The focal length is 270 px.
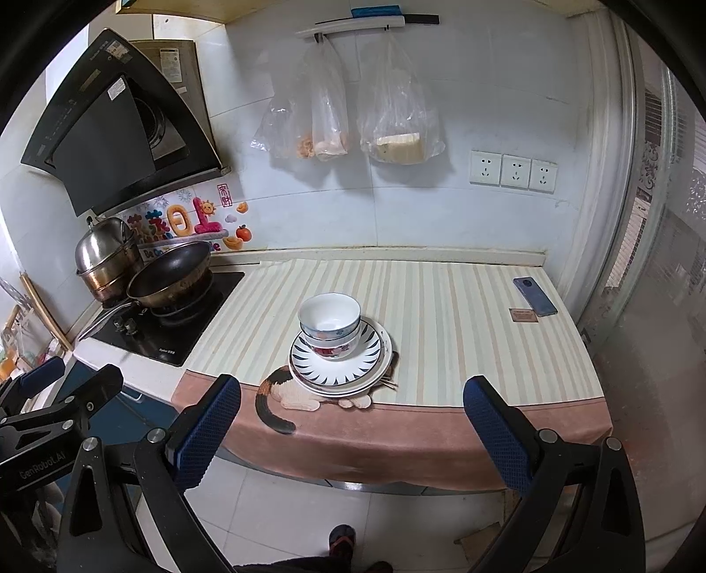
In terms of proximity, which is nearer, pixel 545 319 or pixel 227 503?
pixel 545 319

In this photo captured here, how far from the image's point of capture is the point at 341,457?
45.3cm

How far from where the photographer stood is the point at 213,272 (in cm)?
93.3

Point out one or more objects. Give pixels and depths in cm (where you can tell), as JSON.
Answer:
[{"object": "dark wok", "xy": [170, 273], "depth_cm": 79.0}, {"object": "steel steamer pot", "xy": [105, 255]}, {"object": "gas hob", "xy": [167, 326], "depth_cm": 70.8}, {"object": "counter", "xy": [441, 308], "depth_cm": 65.0}, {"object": "phone", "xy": [534, 296], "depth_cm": 62.4}]

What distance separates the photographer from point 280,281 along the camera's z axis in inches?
32.32

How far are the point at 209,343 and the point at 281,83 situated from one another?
27.38 inches

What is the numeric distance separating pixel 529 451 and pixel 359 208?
0.757m

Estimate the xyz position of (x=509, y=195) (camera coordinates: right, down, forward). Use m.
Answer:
(0.438, -0.289, 0.626)

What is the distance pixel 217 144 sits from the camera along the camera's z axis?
658mm

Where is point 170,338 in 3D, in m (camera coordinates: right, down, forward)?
(-0.532, 0.115, 0.668)

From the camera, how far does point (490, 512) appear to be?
2.511 ft

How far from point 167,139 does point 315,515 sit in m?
1.472

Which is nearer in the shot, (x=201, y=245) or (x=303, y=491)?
(x=201, y=245)

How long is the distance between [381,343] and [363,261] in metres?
0.372

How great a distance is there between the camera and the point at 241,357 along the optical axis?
1.971ft

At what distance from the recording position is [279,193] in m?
0.754

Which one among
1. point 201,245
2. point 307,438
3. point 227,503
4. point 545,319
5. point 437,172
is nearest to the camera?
point 307,438

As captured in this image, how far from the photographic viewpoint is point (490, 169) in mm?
593
